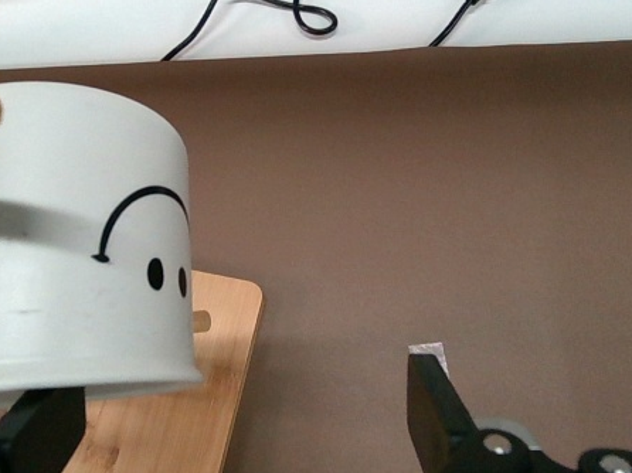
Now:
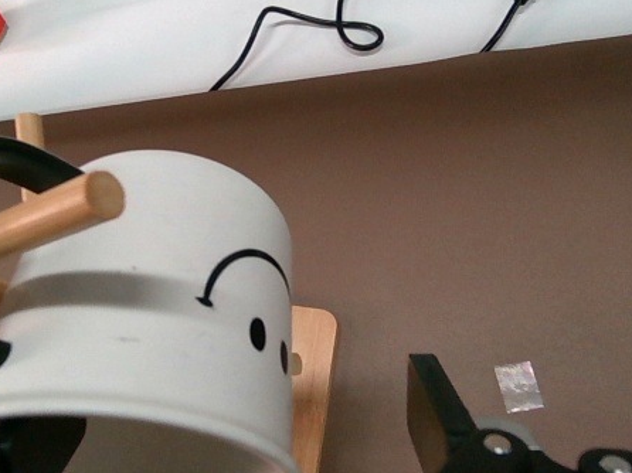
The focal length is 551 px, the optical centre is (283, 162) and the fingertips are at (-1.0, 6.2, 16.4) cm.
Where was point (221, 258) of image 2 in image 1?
[123, 197]
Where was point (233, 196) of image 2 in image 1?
[138, 130]
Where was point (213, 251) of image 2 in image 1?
[114, 188]
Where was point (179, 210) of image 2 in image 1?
[83, 143]
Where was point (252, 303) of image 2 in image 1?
[152, 244]
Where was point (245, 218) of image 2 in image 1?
[151, 154]
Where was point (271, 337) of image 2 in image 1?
[164, 273]
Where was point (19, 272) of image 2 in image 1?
out of view
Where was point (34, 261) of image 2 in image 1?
out of view
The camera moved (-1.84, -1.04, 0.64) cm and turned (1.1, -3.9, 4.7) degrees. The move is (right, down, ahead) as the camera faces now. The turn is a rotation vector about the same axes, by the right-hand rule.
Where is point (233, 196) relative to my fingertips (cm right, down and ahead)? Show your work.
Same point in image 1: (138, 130)
Lens distortion: small
With the camera's turn undone = (138, 130) rotated by (-1.1, 3.9, -4.7) degrees = (176, 151)
Disparity in x = 176 - 233 = -57 px
Pixels from centre = 176 - 283 = -107 px
Depth = (focal length * move right - pixels from centre * move ahead) / disparity = (551 * (-1.84) - (-107) * 0.64) / (-57) = (-1013.84 - (-68.48)) / (-57) = -945.36 / (-57) = 16.6 cm
Right of the camera = (x - centre x) * depth / focal length = (233 - 283) * 16.6 / 551 = -1.5 cm
Down from the camera = (y - centre y) * depth / focal length = (196 - 162) * 16.6 / 551 = 1.0 cm
Offset = (right, down, depth) - fingertips = (-1.5, 1.0, 16.6) - (-1.0, 6.2, 16.4) = (-0.5, -5.2, 0.2) cm
Would the fingertips close on that exact spot? no
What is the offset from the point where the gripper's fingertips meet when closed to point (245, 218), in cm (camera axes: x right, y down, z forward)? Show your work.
Same point in image 1: (151, 154)
Lens distortion: small
With the camera's turn undone = (151, 154) rotated by (-1.1, 3.9, -4.7) degrees = (190, 174)
Disparity in x = 190 - 245 = -55 px
Pixels from centre = 190 - 283 = -93 px
Depth = (focal length * move right - pixels from centre * move ahead) / disparity = (551 * (-1.84) - (-93) * 0.64) / (-55) = (-1013.84 - (-59.52)) / (-55) = -954.32 / (-55) = 17.4 cm
Right of the camera = (x - centre x) * depth / focal length = (245 - 283) * 17.4 / 551 = -1.2 cm
Down from the camera = (y - centre y) * depth / focal length = (218 - 162) * 17.4 / 551 = 1.8 cm
Offset = (right, down, depth) - fingertips = (-1.2, 1.8, 17.4) - (-1.0, 6.2, 16.4) = (-0.2, -4.4, 1.0) cm
Would the fingertips close on that exact spot? no
